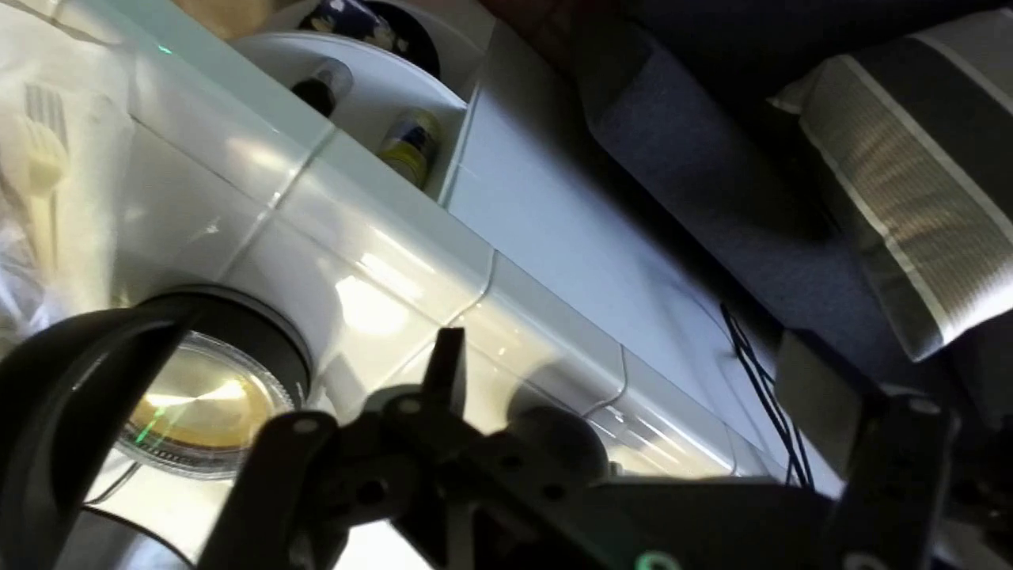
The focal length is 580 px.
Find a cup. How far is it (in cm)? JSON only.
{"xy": [565, 440], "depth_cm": 47.5}
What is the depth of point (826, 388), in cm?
13.5
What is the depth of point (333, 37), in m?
0.647
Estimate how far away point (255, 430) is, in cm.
45.3
